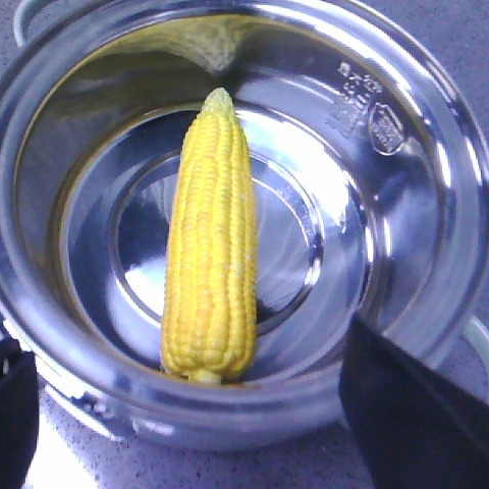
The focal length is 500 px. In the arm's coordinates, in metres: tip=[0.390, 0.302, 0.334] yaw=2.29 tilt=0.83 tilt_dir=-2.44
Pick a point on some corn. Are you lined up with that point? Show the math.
Corn: pixel (208, 316)
Where the gripper would land, going straight down: (185, 416)
Gap right in the picture ≈ 0.012 m
Gap up in the picture ≈ 0.048 m
Picture right, in the arm's axes = (cos(yaw), sin(yaw)) = (cos(2.29), sin(2.29)) = (-0.659, 0.752)
Picture up, in the arm's axes = (-sin(yaw), cos(yaw)) = (-0.752, -0.659)
Move = gap right × picture right + gap up × picture up = 0.012 × (-0.659, 0.752) + 0.048 × (-0.752, -0.659) = (-0.044, -0.023) m
Target = tip + move = (0.390, 0.302) + (-0.044, -0.023) = (0.346, 0.279) m
Length of the move = √((-0.044)² + (-0.023)²) = 0.050 m
Lined up (within 0.02 m)? 0.050 ≥ 0.02, so no
